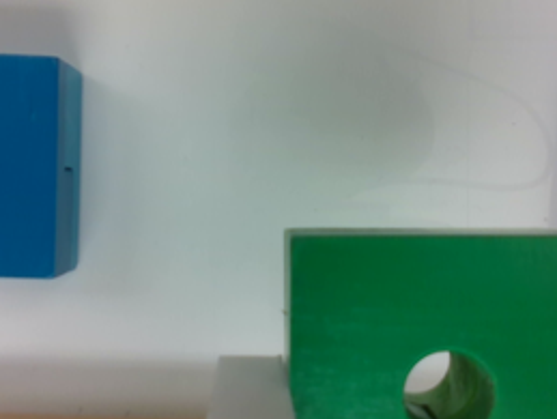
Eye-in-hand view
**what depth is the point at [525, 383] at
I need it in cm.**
Roughly 11.6 cm.

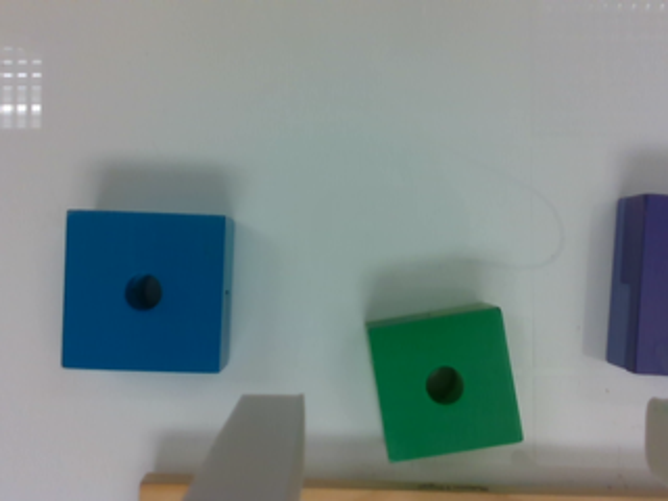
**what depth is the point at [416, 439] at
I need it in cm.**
Roughly 27.9 cm.

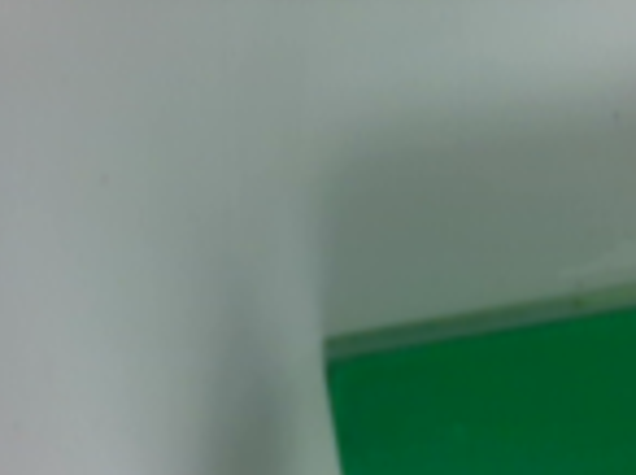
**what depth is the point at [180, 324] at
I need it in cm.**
Roughly 16.5 cm.

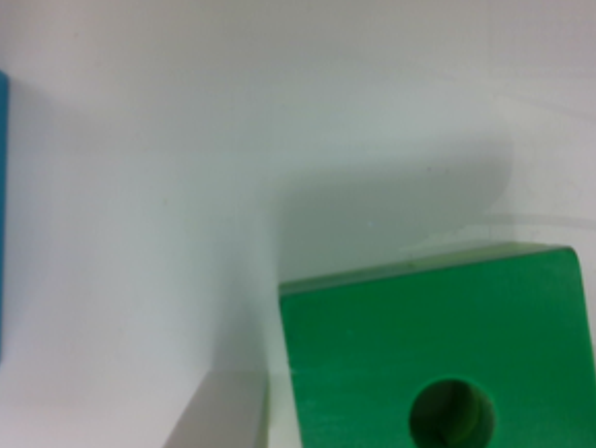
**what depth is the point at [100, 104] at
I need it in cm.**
Roughly 15.0 cm.

